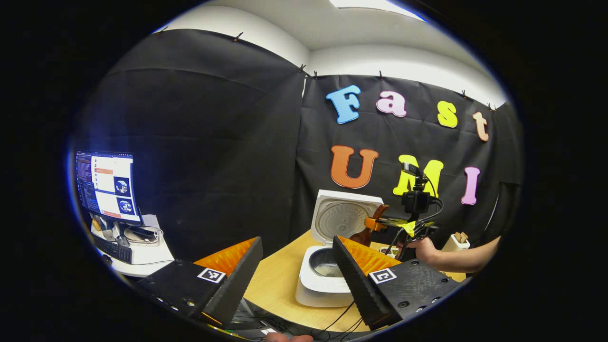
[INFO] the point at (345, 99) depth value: 106.4 centimetres
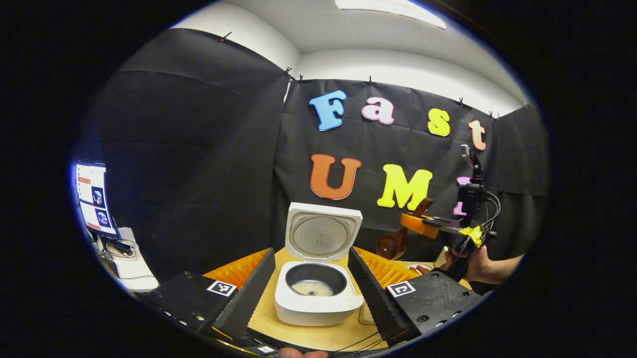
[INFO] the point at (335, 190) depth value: 105.1 centimetres
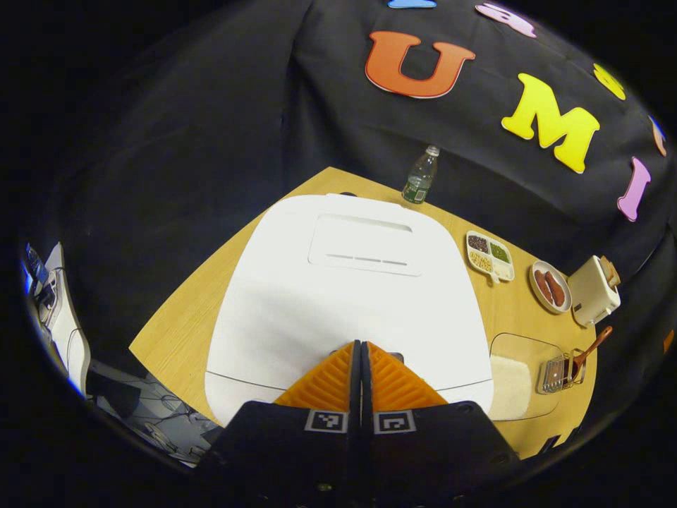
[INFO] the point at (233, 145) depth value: 62.3 centimetres
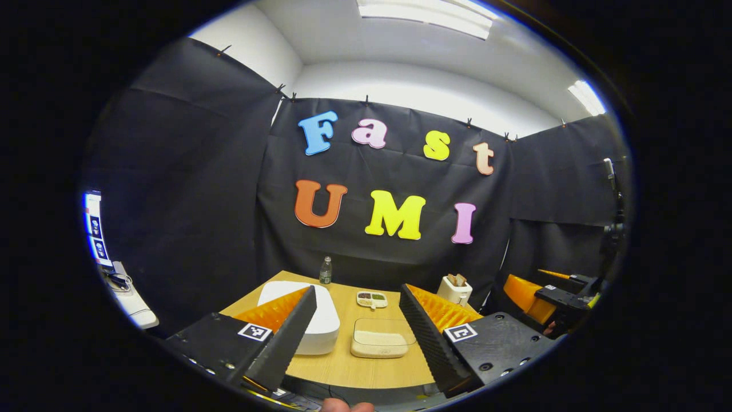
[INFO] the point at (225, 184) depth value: 81.9 centimetres
